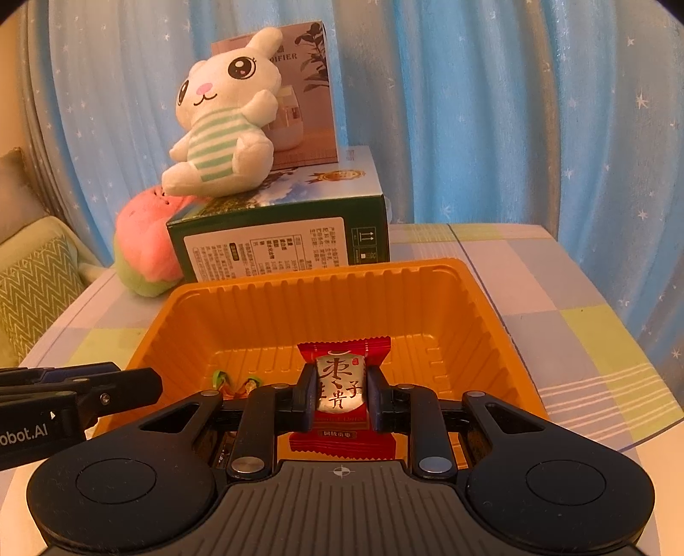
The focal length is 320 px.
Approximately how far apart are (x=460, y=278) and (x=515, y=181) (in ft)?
1.190

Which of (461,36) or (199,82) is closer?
(199,82)

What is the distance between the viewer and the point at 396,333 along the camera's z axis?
293mm

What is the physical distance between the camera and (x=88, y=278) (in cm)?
92.5

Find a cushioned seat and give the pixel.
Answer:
(34, 278)

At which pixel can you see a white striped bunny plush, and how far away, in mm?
[222,120], 248 mm

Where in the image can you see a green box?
(282, 235)

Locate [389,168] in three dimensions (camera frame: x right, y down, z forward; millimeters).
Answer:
(75, -205, 482)

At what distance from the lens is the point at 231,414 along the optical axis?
85 millimetres

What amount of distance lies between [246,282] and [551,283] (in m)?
0.348

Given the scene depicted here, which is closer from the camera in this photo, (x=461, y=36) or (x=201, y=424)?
(x=201, y=424)

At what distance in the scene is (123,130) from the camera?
676mm

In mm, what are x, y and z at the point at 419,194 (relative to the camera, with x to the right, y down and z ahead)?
(142, -188, 559)

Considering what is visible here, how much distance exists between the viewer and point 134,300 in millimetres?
399

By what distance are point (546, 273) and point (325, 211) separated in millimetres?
295

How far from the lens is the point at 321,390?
13.0 cm

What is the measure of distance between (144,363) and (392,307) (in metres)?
0.215

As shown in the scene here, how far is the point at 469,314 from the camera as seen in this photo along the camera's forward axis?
0.228 metres

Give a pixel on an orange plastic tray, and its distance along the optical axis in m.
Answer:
[325, 308], 0.285 m

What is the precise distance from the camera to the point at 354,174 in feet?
1.013

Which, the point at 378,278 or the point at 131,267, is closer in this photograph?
the point at 378,278
